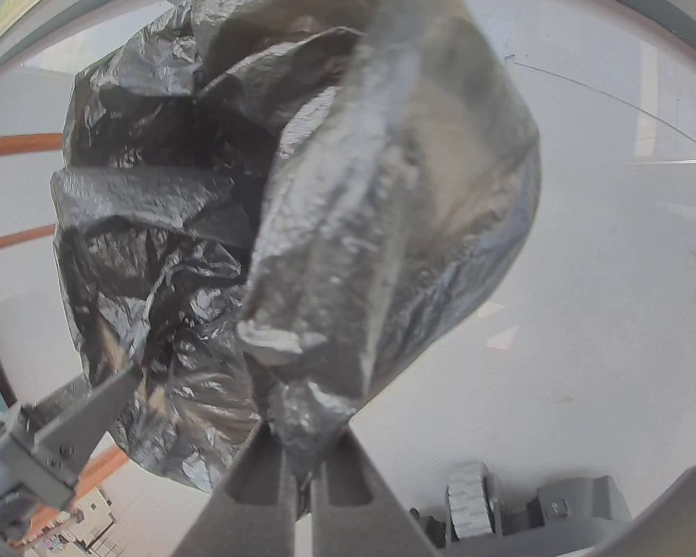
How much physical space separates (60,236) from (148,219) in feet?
0.199

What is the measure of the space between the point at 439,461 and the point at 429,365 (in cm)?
20.7

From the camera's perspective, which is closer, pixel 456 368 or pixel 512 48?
pixel 512 48

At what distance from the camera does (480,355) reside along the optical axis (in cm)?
36.5

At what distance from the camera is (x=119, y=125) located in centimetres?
10.2

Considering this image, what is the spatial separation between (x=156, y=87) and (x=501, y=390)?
1.578 feet

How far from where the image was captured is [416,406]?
41.0 cm

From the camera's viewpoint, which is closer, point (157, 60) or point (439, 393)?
point (157, 60)

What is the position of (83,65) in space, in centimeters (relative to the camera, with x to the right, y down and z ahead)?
(-50.9, -41.3, 31.4)

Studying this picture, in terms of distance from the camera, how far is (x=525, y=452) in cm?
40.6

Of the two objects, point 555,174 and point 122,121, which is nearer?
point 122,121

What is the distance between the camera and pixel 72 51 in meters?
0.308

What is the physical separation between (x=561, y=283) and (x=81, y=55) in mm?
914

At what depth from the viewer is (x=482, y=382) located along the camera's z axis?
1.240ft

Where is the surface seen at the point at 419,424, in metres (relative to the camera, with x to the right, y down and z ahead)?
(0.114, 0.225, 0.420)

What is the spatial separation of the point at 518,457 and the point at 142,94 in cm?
63.1

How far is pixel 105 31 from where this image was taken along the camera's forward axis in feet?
0.944

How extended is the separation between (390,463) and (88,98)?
0.597 meters

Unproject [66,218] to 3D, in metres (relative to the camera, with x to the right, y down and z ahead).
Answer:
(-0.139, -0.027, 0.098)

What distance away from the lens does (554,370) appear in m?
0.352

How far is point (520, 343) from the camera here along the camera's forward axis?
0.350 meters

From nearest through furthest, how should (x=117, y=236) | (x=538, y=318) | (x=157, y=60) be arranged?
(x=157, y=60) < (x=117, y=236) < (x=538, y=318)

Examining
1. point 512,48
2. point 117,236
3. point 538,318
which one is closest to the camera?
point 117,236
